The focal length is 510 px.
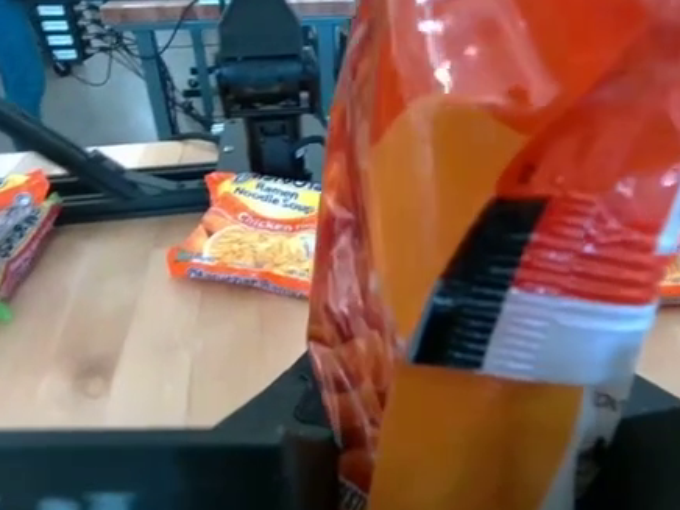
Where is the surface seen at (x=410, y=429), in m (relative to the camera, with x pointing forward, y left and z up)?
(0.055, -0.008, -0.019)

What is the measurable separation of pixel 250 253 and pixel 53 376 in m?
0.152

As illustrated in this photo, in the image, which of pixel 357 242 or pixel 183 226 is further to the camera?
pixel 183 226

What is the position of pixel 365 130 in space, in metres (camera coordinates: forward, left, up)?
(0.061, -0.003, 0.015)

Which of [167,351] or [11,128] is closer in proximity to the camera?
[167,351]

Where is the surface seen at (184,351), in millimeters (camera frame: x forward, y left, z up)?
(351, 104, -65)

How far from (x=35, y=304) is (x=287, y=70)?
27.2cm

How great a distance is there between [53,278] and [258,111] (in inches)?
8.70

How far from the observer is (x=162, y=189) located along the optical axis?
495 mm

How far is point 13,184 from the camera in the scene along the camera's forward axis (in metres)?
0.387

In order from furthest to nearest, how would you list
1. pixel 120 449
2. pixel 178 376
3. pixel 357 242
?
pixel 178 376 → pixel 357 242 → pixel 120 449

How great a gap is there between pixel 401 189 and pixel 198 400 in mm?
293

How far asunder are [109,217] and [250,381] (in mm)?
261

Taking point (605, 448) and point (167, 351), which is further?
point (167, 351)

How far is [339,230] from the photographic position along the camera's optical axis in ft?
0.230

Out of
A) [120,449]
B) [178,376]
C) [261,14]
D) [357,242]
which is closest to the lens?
[120,449]

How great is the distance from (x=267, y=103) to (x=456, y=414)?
447mm

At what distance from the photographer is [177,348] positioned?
35.3 centimetres

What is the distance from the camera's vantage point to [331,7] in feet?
5.058

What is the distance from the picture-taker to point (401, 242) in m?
0.055

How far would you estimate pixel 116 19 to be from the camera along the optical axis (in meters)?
1.668

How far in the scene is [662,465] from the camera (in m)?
0.045

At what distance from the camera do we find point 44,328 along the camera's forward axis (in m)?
0.376
